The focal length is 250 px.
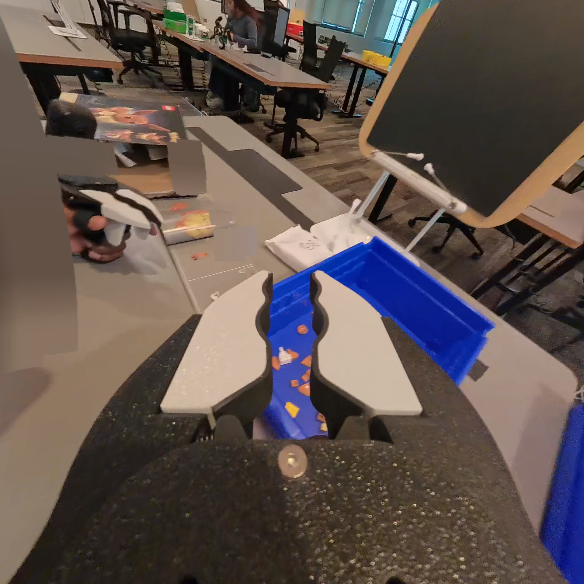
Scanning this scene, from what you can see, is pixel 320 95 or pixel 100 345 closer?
pixel 100 345

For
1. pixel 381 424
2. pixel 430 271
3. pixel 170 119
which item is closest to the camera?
pixel 381 424

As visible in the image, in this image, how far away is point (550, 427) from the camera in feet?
1.19

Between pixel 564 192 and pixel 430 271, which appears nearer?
pixel 430 271

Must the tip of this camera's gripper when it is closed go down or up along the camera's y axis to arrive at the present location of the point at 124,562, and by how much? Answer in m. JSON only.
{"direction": "down", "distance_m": 0.051}

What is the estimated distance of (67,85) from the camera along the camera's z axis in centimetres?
278.9

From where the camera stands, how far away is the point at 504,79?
35.4 centimetres

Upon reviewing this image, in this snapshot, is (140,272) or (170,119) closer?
(140,272)

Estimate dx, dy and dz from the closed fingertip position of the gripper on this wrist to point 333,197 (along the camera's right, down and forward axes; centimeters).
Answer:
(11.7, -25.3, 53.8)

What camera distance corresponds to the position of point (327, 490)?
0.150 ft

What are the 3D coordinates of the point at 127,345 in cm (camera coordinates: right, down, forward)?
(-21.6, 7.1, 32.2)

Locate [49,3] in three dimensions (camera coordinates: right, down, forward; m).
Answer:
(-3.648, -4.349, 3.690)

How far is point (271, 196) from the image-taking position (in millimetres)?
623

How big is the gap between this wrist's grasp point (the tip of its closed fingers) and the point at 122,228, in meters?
0.29

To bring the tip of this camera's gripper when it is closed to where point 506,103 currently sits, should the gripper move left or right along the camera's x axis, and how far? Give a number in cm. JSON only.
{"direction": "right", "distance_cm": 31.1}

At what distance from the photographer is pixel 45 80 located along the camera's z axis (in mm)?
1328

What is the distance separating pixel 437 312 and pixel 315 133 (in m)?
3.92

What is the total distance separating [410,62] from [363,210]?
0.863 ft

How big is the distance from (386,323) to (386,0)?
744.4 centimetres

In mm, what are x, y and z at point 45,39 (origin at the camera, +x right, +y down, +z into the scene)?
(-1416, -1447, 1406)

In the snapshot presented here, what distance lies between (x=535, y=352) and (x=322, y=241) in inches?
17.70

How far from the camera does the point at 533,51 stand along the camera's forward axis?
1.085 ft

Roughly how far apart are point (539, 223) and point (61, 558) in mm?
1709

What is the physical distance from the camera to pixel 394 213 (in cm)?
244.2

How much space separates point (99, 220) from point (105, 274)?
110mm

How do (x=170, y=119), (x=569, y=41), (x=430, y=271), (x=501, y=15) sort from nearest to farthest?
(x=569, y=41) → (x=501, y=15) → (x=430, y=271) → (x=170, y=119)

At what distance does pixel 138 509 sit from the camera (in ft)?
0.14
